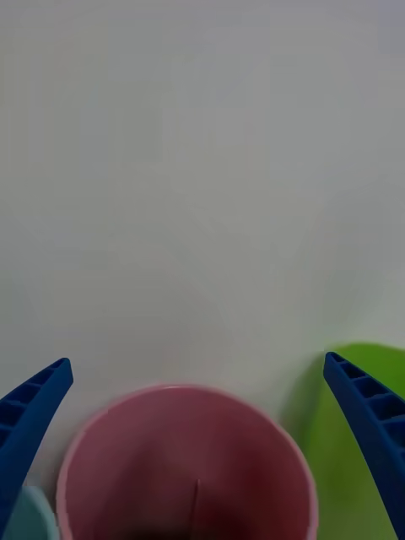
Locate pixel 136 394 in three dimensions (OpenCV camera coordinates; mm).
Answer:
(-53, 100, 271)

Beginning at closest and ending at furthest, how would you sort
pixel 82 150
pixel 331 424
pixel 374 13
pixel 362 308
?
1. pixel 82 150
2. pixel 374 13
3. pixel 331 424
4. pixel 362 308

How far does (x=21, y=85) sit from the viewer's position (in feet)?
0.582

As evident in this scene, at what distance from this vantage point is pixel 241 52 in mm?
227

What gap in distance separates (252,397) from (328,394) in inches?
3.05

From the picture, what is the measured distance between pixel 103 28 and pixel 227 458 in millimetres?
328

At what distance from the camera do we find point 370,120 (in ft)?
0.981

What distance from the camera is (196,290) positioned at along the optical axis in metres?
0.272

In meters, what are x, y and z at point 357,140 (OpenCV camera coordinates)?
(0.142, -0.120, 0.300)

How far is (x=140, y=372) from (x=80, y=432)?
0.062 metres

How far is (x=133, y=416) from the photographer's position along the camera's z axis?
0.269 metres

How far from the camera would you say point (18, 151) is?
0.609 feet

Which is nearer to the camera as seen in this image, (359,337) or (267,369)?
(267,369)

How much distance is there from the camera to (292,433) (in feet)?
1.343

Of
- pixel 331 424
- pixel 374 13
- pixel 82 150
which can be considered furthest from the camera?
pixel 331 424

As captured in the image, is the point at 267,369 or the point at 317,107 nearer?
the point at 317,107

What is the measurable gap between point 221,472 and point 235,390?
75 mm

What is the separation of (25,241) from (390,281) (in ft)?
1.305

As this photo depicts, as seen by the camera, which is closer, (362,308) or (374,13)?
(374,13)

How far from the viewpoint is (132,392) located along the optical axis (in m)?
0.276

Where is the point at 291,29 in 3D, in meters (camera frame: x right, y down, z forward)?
(0.066, -0.176, 0.238)

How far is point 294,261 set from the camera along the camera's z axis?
1.029 feet

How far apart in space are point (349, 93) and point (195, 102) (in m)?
0.147
